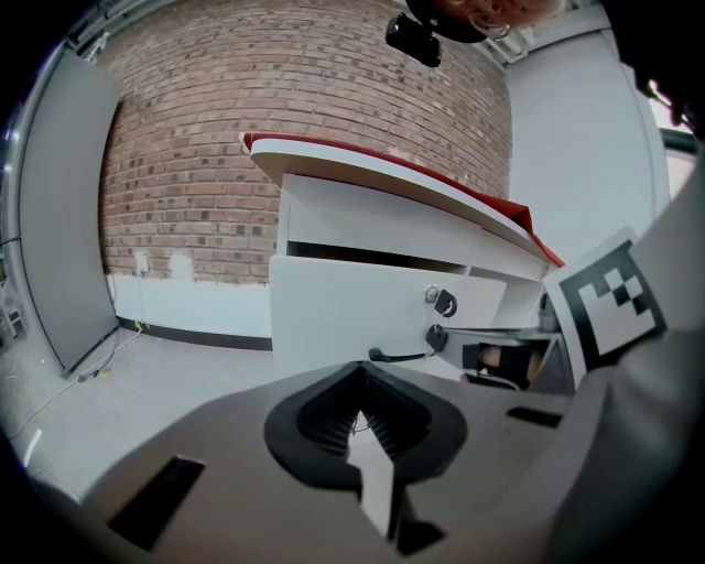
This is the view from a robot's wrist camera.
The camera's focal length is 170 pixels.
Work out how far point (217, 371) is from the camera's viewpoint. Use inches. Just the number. 23.2
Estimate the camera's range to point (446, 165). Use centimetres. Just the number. 75.1
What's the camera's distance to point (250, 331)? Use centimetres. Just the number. 74.7
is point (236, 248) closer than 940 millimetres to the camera yes
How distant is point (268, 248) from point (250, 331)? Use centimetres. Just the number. 42.7
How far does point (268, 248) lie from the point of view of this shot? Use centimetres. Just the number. 69.2
